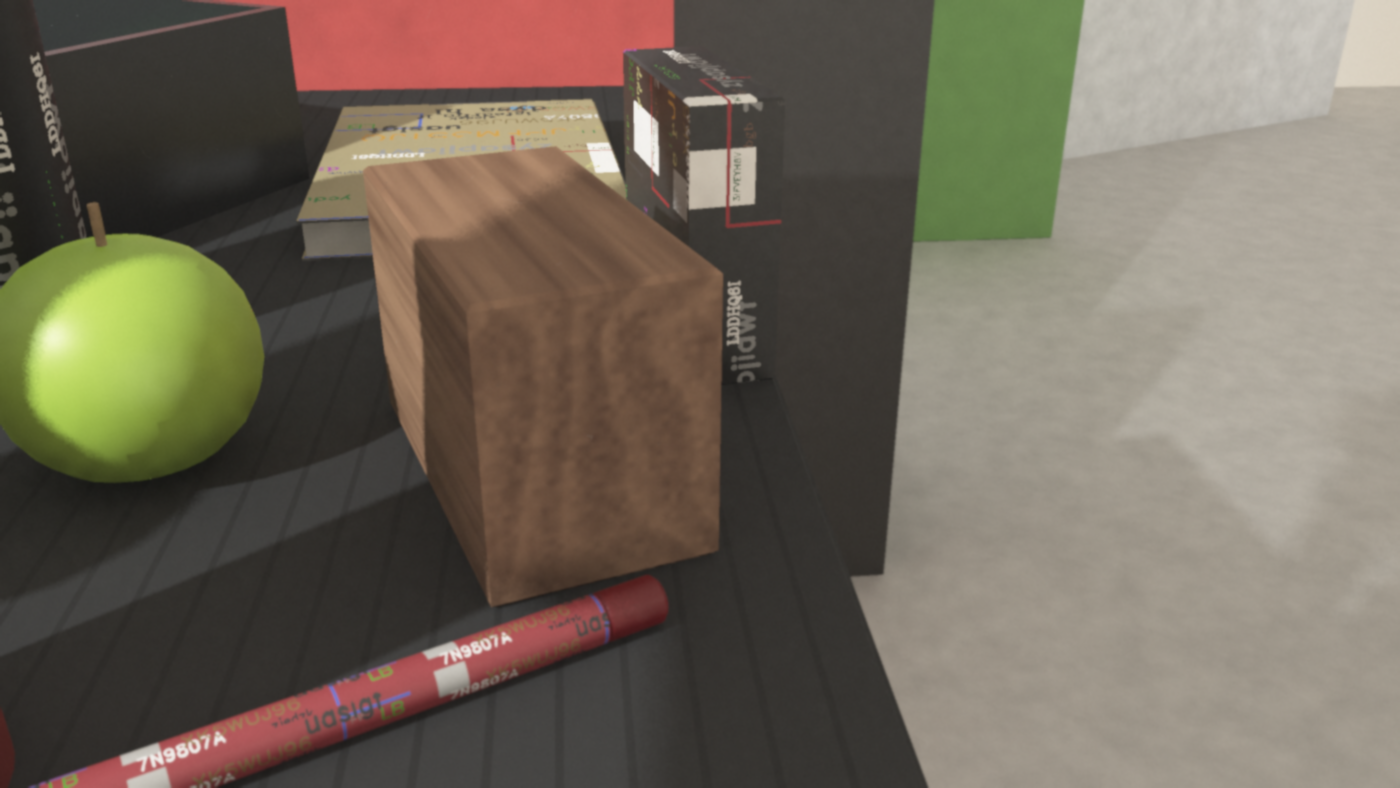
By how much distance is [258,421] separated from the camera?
1.105 ft

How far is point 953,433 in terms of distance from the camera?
229.0cm

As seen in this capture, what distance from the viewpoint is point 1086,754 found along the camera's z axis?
5.000ft

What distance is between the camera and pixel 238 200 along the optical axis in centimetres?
51.1

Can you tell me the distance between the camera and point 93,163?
0.442 metres

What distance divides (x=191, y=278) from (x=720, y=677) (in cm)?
15.9

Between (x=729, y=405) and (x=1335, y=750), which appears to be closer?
(x=729, y=405)

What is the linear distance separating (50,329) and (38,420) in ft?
0.070

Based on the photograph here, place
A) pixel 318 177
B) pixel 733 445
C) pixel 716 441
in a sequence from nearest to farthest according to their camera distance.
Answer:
pixel 716 441
pixel 733 445
pixel 318 177

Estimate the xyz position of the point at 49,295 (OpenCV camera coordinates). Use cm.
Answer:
(-14.8, -2.2, 27.5)

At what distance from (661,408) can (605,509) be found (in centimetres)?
2.5

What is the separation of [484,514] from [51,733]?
0.088 metres

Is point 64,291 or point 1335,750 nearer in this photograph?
point 64,291

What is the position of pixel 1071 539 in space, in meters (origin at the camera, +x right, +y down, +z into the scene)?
(0.602, 0.236, 1.965)

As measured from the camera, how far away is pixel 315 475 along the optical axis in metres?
0.310

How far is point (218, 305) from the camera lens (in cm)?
29.2

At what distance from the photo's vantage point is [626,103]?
1.277ft
